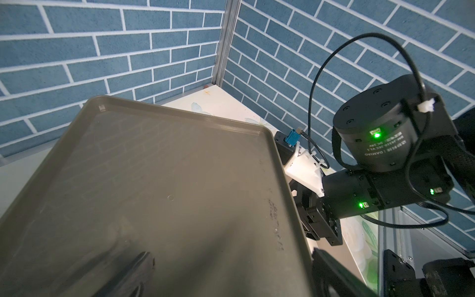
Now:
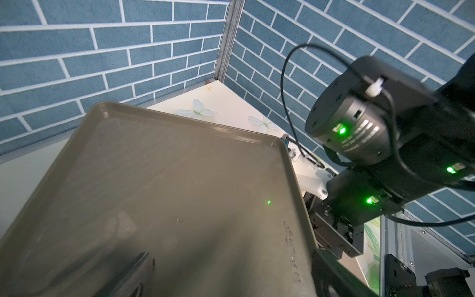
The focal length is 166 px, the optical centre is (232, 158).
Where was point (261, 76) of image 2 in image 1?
[257, 80]
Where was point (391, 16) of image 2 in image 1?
[377, 18]
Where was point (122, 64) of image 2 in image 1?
[123, 70]
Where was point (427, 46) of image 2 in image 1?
[413, 45]
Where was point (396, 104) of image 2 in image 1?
moved
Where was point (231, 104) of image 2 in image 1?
[229, 106]
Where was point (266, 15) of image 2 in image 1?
[259, 21]
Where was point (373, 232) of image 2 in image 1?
[371, 228]
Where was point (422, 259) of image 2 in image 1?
[422, 255]
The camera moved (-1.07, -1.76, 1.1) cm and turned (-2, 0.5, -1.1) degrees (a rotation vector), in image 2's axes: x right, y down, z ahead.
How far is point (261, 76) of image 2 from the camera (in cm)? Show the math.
Same point in image 1: (257, 80)
Lens distortion: small, but non-square pixels can throw off triangulation
Depth ≈ 59.7 cm
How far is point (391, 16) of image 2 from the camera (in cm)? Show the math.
Same point in image 1: (377, 18)
Lens distortion: small, but non-square pixels can throw off triangulation
Depth ≈ 36.8 cm
